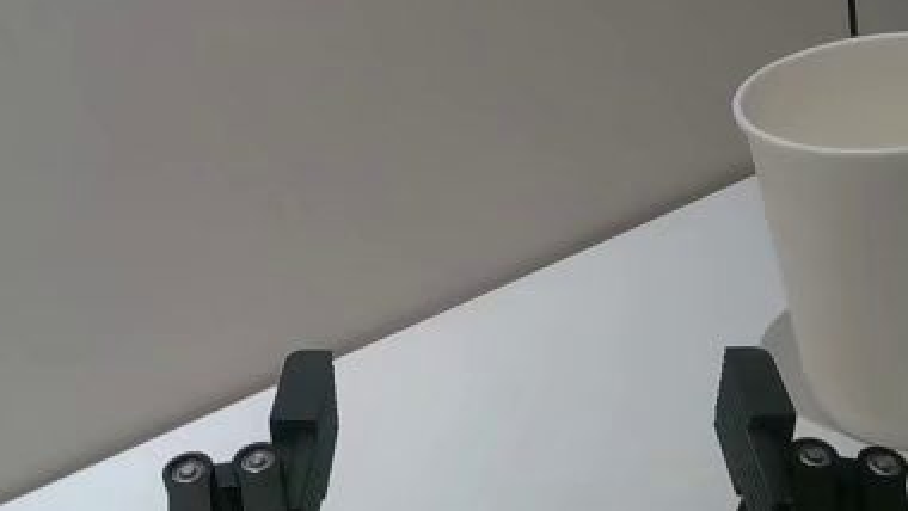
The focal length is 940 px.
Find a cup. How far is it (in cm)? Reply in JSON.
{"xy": [904, 290], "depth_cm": 26.1}
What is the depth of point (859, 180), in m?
0.244
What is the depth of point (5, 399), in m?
0.372
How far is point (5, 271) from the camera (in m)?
0.356
